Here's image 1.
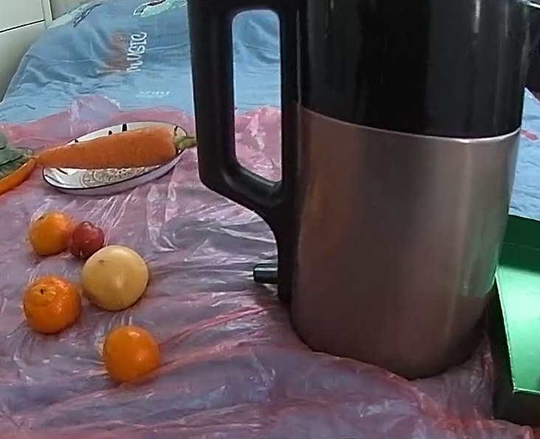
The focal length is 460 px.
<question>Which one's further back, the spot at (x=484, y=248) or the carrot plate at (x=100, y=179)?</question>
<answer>The carrot plate at (x=100, y=179) is deeper.</answer>
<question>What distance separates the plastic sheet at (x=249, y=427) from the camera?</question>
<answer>Estimated at 8.9 inches.</answer>
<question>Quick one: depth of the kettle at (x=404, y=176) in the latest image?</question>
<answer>Approximately 8.5 inches.</answer>
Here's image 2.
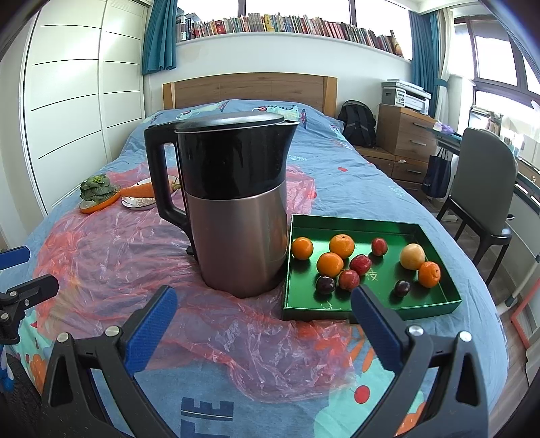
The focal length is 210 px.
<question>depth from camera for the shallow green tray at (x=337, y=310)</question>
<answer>Maybe 9.0 inches.</answer>
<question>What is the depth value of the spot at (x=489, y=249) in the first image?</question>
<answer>I'd estimate 9.6 inches.</answer>
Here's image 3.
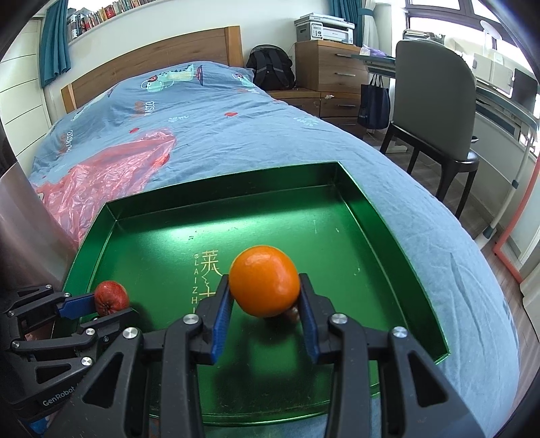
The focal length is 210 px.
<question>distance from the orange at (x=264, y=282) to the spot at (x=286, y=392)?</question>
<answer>About 3.1 inches.</answer>
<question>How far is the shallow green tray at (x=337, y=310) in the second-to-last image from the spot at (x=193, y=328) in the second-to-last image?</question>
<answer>About 7.1 inches apart.</answer>
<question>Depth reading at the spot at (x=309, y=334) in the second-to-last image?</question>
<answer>The camera is 8.6 inches from the spot at (x=309, y=334) in the second-to-last image.</answer>
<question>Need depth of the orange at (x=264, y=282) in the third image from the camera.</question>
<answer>That's 3.8 inches.</answer>
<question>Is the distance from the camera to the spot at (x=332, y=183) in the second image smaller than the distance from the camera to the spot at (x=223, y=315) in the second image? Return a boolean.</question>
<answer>false</answer>
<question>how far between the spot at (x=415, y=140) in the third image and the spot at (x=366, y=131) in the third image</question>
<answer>My estimate is 43.9 inches.</answer>
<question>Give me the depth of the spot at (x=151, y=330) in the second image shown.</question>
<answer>Roughly 3.0 inches from the viewpoint.</answer>
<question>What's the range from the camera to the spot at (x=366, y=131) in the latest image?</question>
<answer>The spot at (x=366, y=131) in the latest image sits about 62.9 inches away.</answer>
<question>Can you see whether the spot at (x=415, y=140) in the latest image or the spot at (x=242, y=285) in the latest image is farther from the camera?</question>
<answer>That's the spot at (x=415, y=140) in the latest image.</answer>
